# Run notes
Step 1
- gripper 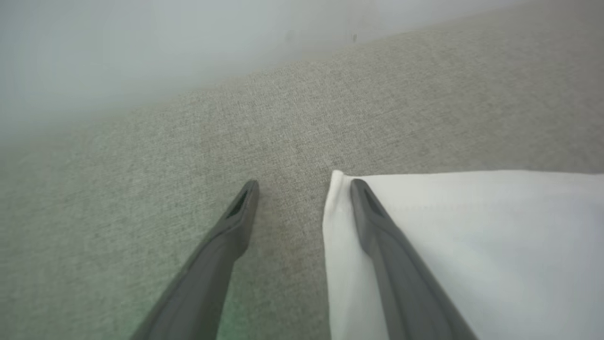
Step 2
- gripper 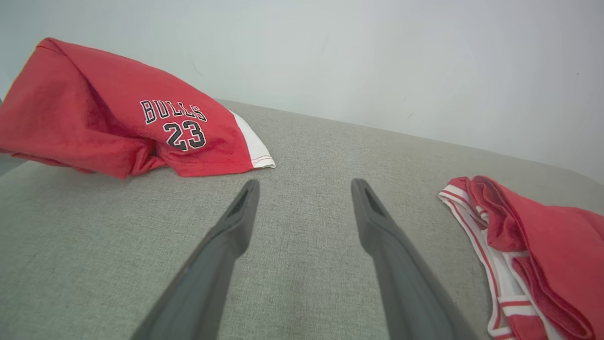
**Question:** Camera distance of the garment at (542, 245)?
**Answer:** 0.195 m

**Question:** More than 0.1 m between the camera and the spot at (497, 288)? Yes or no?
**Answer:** Yes

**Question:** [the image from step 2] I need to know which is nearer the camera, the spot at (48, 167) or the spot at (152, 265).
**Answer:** The spot at (152, 265)

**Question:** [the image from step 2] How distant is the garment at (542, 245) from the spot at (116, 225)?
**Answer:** 0.381 m

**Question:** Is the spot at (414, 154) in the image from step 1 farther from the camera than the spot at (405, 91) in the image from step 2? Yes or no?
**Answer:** No

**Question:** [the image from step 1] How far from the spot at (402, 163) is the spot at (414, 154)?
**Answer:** 0.008 m

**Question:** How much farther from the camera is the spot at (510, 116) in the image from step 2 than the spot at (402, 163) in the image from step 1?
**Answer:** 0.487 m

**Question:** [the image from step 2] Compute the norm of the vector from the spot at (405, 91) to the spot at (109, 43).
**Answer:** 0.775 m

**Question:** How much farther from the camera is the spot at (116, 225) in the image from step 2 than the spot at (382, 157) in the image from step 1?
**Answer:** 0.075 m

